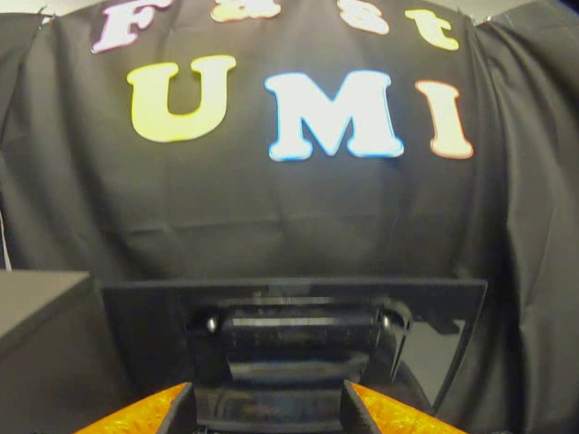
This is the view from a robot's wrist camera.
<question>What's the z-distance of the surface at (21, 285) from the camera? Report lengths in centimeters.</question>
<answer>Approximately 22.5 cm.</answer>
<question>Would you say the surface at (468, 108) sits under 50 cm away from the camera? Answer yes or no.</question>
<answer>No.</answer>
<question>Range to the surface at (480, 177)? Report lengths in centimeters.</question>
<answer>Approximately 81.8 cm.</answer>
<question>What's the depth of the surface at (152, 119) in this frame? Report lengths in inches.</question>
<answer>Approximately 31.4 in.</answer>
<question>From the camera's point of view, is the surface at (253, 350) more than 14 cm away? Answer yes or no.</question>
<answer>Yes.</answer>
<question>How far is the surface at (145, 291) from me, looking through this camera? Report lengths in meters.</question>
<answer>Approximately 0.223 m.</answer>
